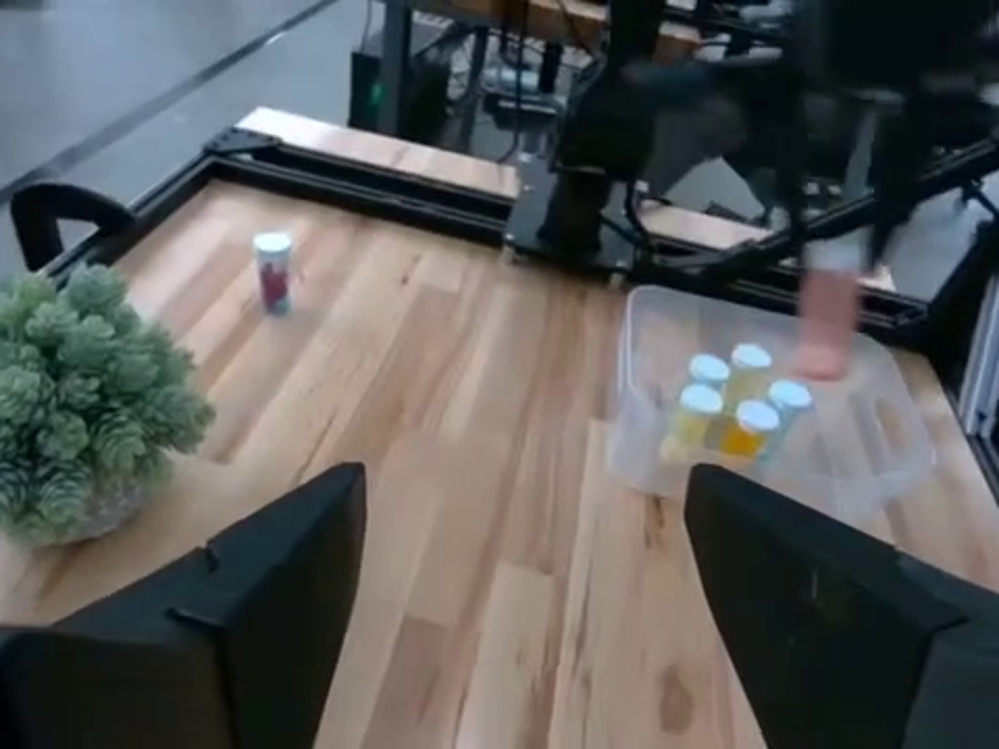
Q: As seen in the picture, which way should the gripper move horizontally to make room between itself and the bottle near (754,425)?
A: left
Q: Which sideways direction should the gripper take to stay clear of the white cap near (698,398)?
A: left
